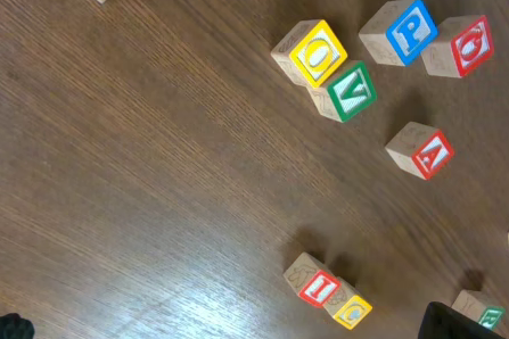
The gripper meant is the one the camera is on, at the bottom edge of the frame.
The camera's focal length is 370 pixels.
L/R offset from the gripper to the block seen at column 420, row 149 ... Right by 15.7 centimetres.
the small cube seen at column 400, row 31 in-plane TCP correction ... Right by 12.1 centimetres / up by 6.7 centimetres.
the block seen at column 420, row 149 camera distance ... 27.9 centimetres.
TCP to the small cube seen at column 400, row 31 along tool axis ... 19.1 centimetres.
